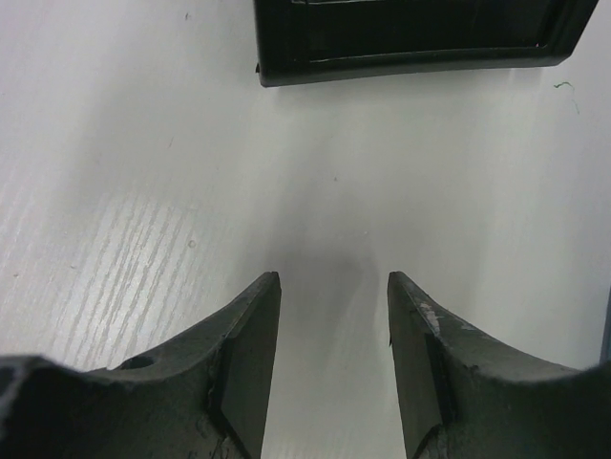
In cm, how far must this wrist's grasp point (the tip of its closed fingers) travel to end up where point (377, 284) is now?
2.5

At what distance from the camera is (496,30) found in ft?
0.459

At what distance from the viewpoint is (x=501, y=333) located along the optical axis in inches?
6.71

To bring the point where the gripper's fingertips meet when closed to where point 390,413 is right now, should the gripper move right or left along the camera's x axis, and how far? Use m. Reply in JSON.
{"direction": "right", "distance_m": 0.024}

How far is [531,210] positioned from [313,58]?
11.7cm

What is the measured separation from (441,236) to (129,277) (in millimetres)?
122

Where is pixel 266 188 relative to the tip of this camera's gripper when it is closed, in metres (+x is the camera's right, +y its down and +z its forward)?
(-0.025, -0.035, 0.012)

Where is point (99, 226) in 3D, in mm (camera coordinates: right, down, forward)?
(-72, -1, 151)

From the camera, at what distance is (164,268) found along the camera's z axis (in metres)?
0.153

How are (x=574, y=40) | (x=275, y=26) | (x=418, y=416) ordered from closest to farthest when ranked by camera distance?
(x=418, y=416) < (x=275, y=26) < (x=574, y=40)

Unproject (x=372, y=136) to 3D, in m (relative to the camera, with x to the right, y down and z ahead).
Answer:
(0.028, -0.038, 0.168)

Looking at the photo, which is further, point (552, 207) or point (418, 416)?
point (552, 207)

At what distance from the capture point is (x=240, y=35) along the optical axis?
163 millimetres

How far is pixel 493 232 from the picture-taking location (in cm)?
17.3

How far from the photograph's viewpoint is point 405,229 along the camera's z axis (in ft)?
0.550

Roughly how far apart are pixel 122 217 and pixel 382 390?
11.8 cm

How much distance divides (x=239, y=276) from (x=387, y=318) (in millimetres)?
61

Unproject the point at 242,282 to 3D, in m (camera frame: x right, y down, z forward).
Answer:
(-0.023, 0.020, 0.157)

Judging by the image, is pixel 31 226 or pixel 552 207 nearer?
pixel 31 226

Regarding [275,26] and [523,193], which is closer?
[275,26]

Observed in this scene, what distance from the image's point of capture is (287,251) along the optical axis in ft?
0.525

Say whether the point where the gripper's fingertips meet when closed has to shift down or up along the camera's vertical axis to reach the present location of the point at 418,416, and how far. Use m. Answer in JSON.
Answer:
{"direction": "down", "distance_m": 0.022}

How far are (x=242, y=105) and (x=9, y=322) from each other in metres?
0.110

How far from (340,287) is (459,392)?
0.102 meters

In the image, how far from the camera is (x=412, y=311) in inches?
3.92

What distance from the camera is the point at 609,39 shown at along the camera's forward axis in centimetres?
19.0

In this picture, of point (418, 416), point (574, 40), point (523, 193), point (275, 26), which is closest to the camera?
point (418, 416)
